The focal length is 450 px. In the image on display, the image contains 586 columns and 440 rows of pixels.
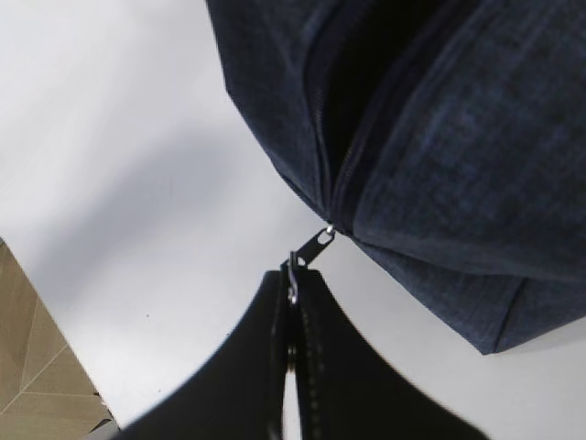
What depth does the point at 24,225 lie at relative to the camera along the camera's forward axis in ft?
1.020

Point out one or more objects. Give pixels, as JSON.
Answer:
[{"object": "zipper", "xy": [333, 127]}]

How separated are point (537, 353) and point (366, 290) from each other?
8.1 centimetres

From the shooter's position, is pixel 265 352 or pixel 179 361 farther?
pixel 179 361

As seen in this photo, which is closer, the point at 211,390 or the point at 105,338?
the point at 211,390

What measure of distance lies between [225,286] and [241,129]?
0.317 feet

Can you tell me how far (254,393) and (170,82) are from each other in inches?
10.98

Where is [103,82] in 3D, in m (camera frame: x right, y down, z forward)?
(-0.140, -0.088, 0.331)

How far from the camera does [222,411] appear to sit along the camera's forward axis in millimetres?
61

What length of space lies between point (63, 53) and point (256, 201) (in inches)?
8.60

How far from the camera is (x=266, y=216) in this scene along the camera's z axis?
0.843 ft

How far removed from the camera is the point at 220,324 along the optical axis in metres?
0.245

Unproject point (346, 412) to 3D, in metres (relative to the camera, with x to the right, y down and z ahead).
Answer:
(0.007, 0.028, 0.061)

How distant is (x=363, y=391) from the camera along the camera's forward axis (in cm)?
6.7

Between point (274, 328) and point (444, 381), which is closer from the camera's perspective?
point (274, 328)

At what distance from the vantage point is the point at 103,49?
0.344 metres

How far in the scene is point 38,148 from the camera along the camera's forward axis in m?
0.333

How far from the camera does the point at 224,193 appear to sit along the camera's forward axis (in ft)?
0.889
